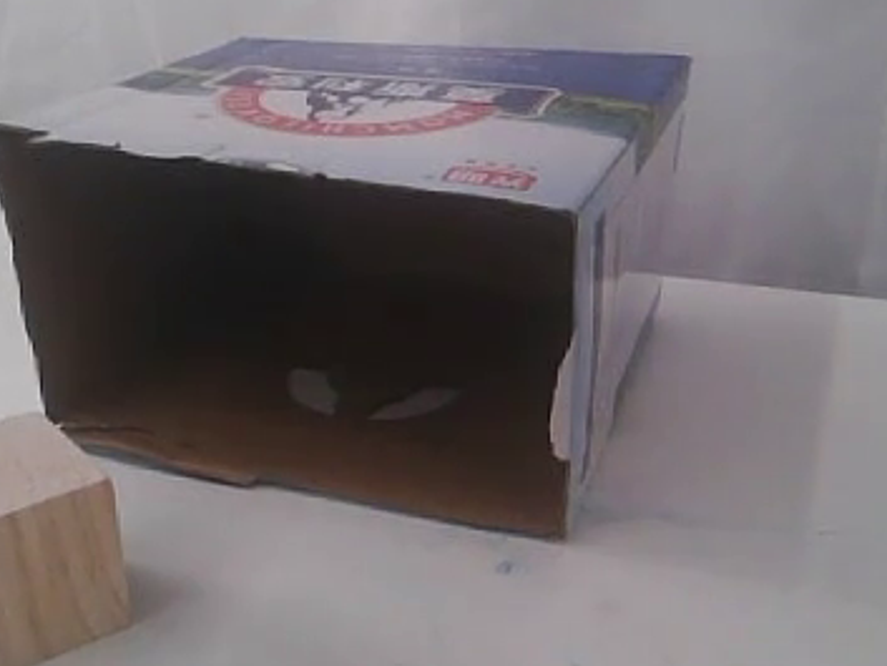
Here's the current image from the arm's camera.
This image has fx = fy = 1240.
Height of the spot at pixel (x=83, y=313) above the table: 5.2 centimeters
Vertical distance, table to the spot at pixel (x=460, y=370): 0.0 centimeters
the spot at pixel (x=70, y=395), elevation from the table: 1.9 centimeters
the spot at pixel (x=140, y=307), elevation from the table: 3.9 centimeters
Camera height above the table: 26.8 centimeters
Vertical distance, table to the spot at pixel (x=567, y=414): 5.8 centimeters
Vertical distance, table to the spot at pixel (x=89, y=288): 6.1 centimeters
